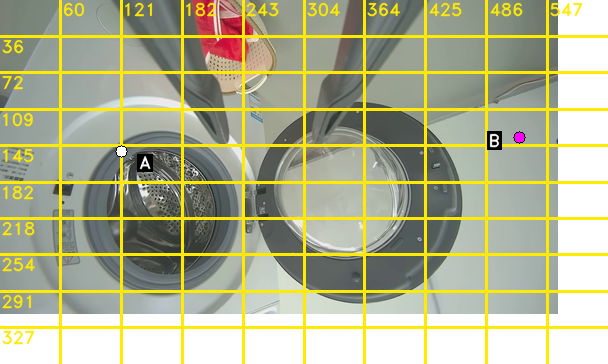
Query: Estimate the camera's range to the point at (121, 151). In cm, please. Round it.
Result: The depth is 38 cm.
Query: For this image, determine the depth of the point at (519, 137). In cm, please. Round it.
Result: 89 cm from the camera.
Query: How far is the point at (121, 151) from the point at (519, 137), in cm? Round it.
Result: Around 143 cm.
